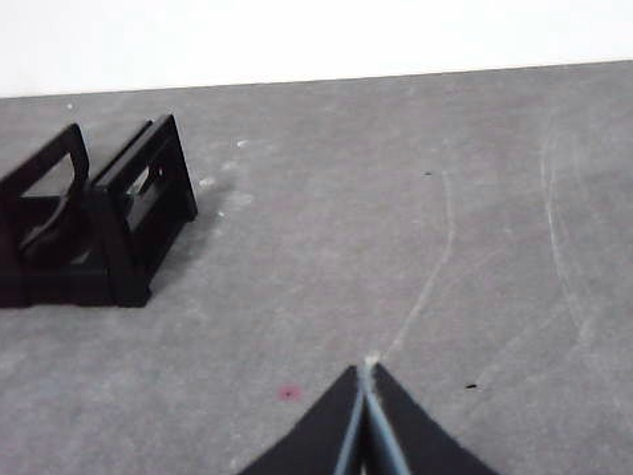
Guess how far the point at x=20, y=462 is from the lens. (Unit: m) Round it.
0.27

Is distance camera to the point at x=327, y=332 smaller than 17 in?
Yes

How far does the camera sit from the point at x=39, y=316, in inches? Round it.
14

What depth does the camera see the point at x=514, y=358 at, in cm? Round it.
29

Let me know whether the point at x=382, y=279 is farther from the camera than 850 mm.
No

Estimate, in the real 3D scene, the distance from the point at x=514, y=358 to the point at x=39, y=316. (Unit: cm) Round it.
27

